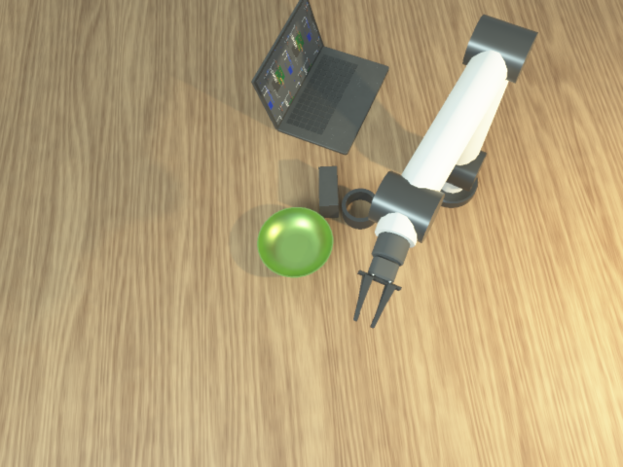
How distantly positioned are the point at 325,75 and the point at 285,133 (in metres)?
0.23

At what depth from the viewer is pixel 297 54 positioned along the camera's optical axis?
164.2 centimetres

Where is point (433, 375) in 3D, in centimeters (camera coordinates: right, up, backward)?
(28.7, -33.3, -136.9)

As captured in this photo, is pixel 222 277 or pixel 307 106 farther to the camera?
pixel 307 106

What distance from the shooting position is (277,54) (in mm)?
1554

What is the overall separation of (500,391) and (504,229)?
16.26 inches

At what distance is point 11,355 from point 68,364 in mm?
154

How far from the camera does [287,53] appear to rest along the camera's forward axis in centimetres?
159.4

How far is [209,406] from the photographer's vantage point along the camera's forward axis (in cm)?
137.5

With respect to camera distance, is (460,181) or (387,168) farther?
(387,168)

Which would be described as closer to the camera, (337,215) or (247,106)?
(337,215)

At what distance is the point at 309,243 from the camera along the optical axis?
1.52m

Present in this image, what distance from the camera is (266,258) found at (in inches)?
58.43

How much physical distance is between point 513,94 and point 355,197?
561mm

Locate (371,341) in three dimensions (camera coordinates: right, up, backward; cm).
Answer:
(14.5, -26.1, -141.1)

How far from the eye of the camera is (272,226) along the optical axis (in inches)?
59.82

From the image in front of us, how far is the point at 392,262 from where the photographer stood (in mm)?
1086
